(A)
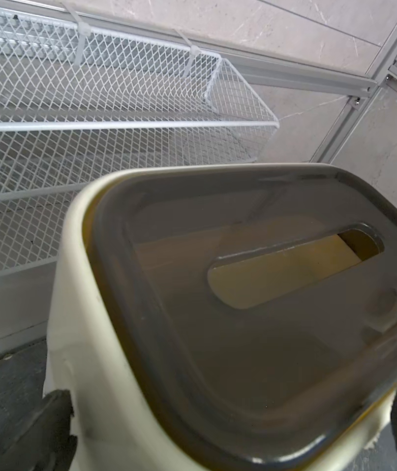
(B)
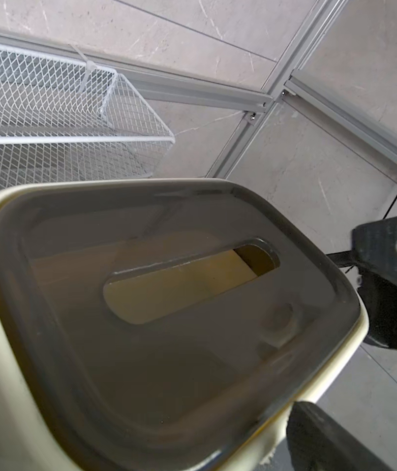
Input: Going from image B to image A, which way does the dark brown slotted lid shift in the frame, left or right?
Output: right
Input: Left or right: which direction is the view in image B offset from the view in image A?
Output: right
